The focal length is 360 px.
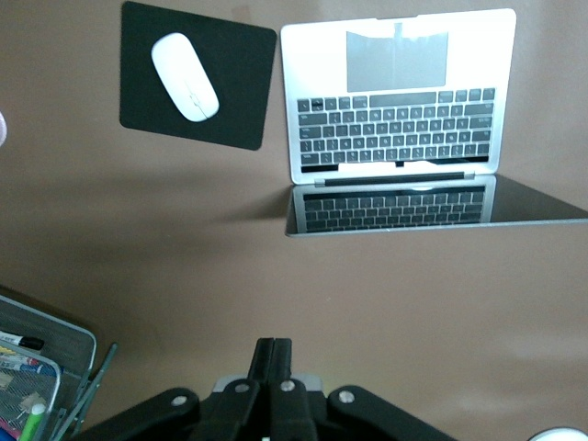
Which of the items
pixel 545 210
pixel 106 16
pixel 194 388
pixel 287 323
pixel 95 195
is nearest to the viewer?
pixel 545 210

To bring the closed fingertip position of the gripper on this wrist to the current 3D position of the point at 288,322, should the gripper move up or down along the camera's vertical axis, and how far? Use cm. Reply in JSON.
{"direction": "down", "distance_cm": 10.7}

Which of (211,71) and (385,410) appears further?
(211,71)

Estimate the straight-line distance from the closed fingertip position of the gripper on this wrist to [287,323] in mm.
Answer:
462

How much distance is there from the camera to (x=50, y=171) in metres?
0.532

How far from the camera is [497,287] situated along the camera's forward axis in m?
0.585

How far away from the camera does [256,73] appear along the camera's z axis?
1.584ft

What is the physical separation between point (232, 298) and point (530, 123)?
0.523m

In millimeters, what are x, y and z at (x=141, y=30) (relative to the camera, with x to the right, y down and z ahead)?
(-205, -256, 467)

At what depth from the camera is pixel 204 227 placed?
55.8 centimetres

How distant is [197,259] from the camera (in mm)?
576

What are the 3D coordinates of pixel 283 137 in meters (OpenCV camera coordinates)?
(-0.019, -0.125, 0.511)

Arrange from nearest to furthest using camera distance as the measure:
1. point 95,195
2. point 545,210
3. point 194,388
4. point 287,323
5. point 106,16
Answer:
point 545,210, point 106,16, point 95,195, point 287,323, point 194,388

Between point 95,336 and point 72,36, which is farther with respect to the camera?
point 95,336

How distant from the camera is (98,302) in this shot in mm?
604

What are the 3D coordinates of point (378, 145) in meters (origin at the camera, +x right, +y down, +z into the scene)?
(0.117, -0.112, 0.507)

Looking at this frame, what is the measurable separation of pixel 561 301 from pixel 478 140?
0.325m

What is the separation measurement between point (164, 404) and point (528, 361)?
2.366 ft

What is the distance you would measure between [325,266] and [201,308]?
8.79 inches

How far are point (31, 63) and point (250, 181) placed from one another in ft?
1.101

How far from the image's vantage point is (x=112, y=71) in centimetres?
48.5

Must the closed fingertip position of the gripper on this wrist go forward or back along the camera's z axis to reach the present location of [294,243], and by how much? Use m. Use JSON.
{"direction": "forward", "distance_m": 0.401}

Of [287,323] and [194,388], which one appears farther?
[194,388]

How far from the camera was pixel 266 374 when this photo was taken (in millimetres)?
128

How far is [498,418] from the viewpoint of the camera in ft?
2.219

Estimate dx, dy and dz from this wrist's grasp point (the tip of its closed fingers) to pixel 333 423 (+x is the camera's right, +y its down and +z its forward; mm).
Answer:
(21, -2, -57)

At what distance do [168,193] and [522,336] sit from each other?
2.104 feet
